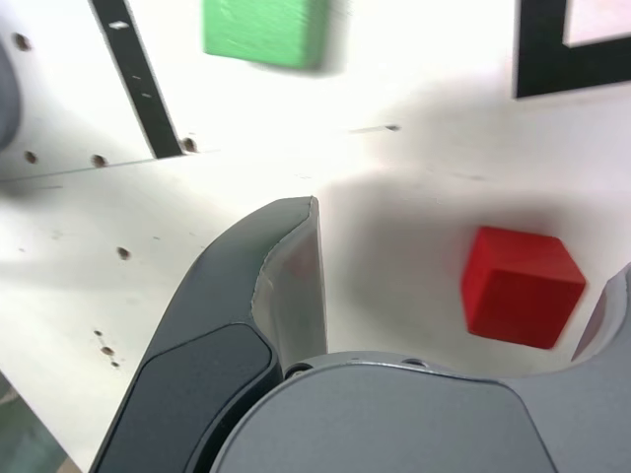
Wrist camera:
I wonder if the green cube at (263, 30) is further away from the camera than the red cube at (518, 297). no
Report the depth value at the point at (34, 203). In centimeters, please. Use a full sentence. In camera coordinates, the point at (34, 203) has a depth of 26.4 cm.
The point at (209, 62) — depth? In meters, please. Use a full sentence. The z-distance from the camera to the point at (209, 62) is 0.189 m.
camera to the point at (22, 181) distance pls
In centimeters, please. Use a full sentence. The point at (22, 181) sits 25.6 cm from the camera.
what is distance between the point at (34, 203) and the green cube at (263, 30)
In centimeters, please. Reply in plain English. Straight-line distance, the point at (34, 203) to the green cube at (263, 30): 22.1 cm.
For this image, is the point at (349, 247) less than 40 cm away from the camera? yes
